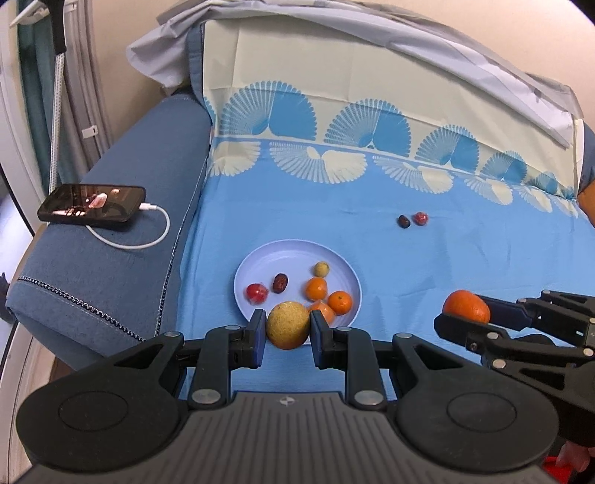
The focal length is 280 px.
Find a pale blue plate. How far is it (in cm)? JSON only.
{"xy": [294, 253], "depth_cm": 49.4}
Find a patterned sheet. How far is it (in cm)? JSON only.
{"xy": [372, 186], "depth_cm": 68.7}
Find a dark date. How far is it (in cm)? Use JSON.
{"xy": [279, 283], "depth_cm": 43.4}
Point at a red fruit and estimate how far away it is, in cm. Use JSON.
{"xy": [421, 218], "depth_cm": 58.9}
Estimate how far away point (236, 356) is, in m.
0.10
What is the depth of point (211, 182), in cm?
63.3
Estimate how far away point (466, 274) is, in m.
0.50
